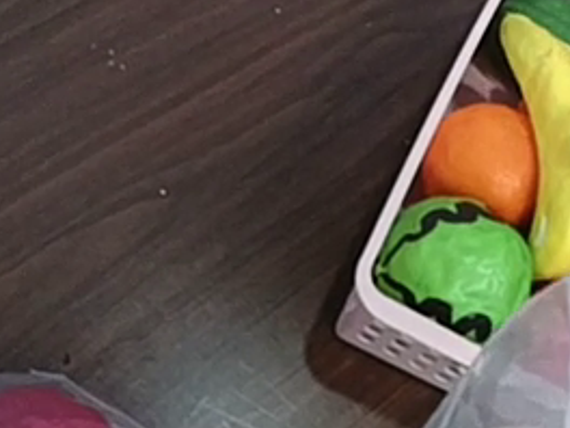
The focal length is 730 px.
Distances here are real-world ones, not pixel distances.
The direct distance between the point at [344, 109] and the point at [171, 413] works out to 20.7 cm.
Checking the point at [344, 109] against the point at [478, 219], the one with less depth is the point at [478, 219].
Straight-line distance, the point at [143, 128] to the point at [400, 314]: 19.4 cm.
